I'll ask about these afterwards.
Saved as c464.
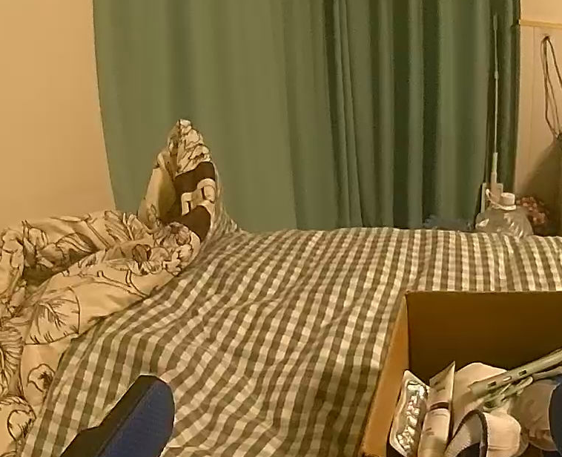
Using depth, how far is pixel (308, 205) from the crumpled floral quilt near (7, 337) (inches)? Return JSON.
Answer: {"answer_in": 63.9}
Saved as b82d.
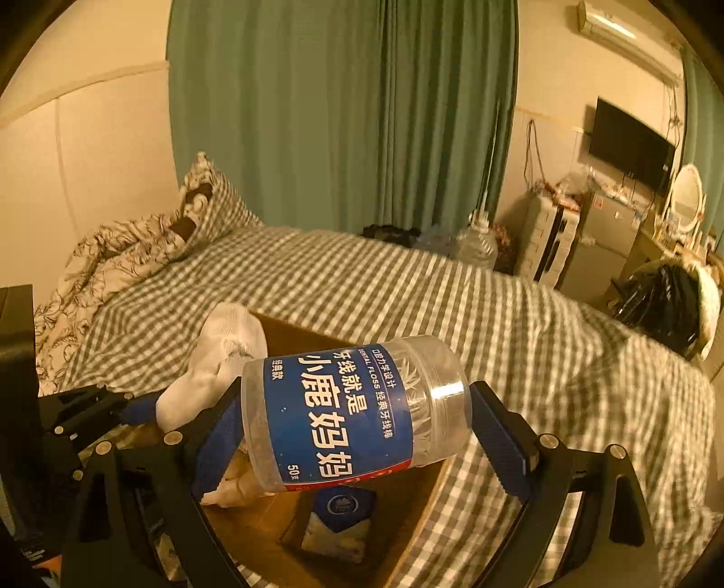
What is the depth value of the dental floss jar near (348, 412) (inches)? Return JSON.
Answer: {"answer_in": 3.6}
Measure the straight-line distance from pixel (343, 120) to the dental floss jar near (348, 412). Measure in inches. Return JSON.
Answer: {"answer_in": 65.4}
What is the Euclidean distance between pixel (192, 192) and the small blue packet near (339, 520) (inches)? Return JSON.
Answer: {"answer_in": 22.9}
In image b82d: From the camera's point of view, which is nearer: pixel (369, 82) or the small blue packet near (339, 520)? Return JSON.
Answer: {"answer": "small blue packet near (339, 520)"}
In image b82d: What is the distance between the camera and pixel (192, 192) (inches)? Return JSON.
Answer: {"answer_in": 17.8}
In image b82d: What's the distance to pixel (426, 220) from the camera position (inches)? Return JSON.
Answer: {"answer_in": 83.1}
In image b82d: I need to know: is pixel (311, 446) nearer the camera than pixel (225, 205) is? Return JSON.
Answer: {"answer": true}
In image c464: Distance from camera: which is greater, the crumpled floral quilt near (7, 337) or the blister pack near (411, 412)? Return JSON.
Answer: {"answer": "crumpled floral quilt"}
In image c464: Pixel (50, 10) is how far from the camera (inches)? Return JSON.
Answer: {"answer_in": 25.1}
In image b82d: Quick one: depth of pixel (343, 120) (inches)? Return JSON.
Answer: {"answer_in": 53.0}
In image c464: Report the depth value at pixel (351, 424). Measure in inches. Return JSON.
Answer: {"answer_in": 15.4}
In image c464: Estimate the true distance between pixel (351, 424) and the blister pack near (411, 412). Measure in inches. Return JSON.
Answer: {"answer_in": 2.7}
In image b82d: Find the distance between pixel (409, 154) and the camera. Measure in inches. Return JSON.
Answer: {"answer_in": 73.6}
